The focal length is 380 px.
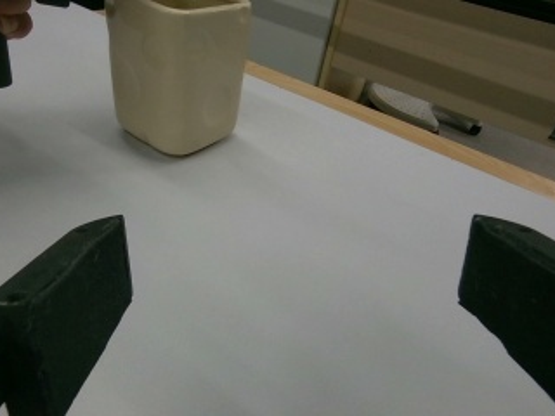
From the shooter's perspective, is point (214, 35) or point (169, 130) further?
point (169, 130)

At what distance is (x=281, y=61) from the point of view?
1.52m

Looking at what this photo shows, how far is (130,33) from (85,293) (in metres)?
0.22

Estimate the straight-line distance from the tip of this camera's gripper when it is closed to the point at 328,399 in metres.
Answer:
0.10

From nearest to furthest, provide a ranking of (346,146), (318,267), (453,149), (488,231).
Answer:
(488,231) < (318,267) < (346,146) < (453,149)

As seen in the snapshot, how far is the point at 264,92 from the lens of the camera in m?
0.42

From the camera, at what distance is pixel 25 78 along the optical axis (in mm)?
348

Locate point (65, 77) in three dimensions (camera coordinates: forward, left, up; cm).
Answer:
(36.5, 21.1, 13.0)

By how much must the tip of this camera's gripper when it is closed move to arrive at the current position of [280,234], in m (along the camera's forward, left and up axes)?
(0.132, 0.003, -0.011)

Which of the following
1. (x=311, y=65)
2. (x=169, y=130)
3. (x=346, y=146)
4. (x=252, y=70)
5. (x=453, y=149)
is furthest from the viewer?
(x=311, y=65)

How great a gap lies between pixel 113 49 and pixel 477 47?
48.97 inches

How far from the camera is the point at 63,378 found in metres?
0.06

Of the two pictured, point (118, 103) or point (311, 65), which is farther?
point (311, 65)

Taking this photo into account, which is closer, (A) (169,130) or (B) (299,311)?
(B) (299,311)

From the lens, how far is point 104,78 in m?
0.38

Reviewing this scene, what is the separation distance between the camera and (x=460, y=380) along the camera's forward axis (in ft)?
0.61

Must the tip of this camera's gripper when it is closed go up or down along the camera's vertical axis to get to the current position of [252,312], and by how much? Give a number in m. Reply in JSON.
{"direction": "down", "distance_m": 0.048}

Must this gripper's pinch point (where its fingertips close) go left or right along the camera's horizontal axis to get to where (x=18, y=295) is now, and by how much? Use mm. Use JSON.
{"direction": "left", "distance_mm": 45}

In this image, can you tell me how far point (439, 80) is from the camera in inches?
51.08

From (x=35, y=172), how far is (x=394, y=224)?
252 millimetres

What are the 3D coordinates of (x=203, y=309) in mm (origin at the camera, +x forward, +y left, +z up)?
(191, 38, -52)

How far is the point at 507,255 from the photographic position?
87 mm

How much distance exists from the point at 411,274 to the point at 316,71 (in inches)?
53.39

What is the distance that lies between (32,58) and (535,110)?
4.378ft

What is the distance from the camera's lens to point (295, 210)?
0.27 m

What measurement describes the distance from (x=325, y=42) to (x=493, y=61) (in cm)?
55.9

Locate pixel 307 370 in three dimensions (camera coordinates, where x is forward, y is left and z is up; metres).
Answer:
(0.177, -0.014, -0.076)
